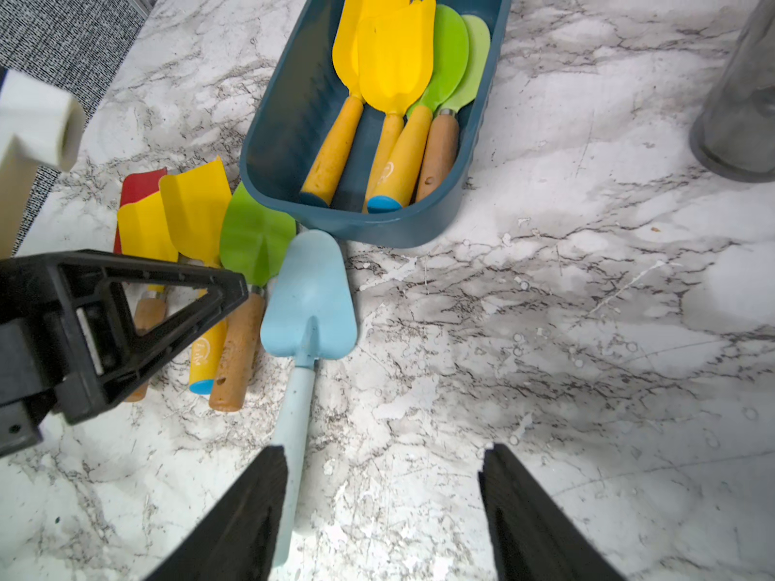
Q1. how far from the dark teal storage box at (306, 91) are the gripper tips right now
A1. about 27.4 cm

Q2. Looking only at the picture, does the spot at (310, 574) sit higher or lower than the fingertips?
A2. lower

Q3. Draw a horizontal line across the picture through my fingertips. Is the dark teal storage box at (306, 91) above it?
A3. yes

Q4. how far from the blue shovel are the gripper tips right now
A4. about 15.3 cm

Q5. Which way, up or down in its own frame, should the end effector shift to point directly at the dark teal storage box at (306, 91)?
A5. up

